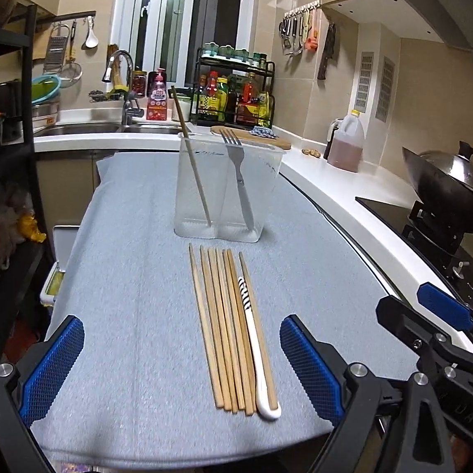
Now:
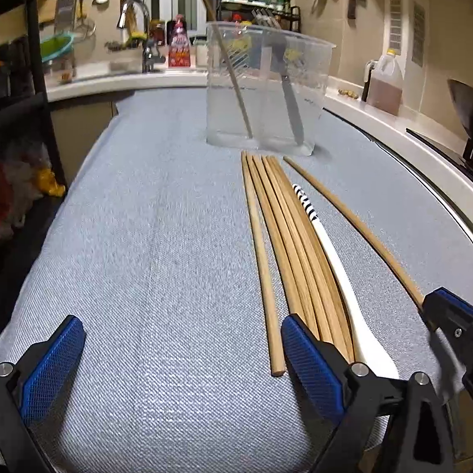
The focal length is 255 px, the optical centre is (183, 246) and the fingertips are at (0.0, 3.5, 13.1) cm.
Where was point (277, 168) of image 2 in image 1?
[226, 262]
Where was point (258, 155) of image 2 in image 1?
[213, 248]
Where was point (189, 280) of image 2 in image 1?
[159, 353]
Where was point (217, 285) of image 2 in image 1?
[175, 357]
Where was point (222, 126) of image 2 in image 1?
[188, 212]
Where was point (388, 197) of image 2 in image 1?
[318, 278]
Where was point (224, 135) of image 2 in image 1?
[189, 223]
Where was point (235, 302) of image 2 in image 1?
[185, 367]
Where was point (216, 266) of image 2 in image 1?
[175, 344]
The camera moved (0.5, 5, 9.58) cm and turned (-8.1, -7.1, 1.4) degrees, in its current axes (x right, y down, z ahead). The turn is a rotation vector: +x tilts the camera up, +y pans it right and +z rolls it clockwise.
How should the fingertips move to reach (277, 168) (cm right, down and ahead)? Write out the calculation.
Match in image 1: (226, 262)
Lens distortion: too large to triangulate
Estimated depth ≈ 24.2 cm
Right of the camera ≈ 9.7 cm
Down from the camera ≈ -8.0 cm
From the fingertips = (right, down, depth) - fingertips = (9.7, -8.0, 24.2) - (0.0, 3.5, 13.1) = (9.7, -11.5, 11.1) cm
Would the fingertips close on that exact spot? no
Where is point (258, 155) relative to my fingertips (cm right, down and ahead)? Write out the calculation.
Match in image 1: (213, 248)
Lens distortion: too large to triangulate
Estimated depth ≈ 26.8 cm
Right of the camera ≈ 8.5 cm
Down from the camera ≈ -10.3 cm
From the fingertips = (right, down, depth) - fingertips = (8.5, -10.3, 26.8) - (0.0, 3.5, 13.1) = (8.5, -13.8, 13.7) cm
Would the fingertips close on that exact spot? no
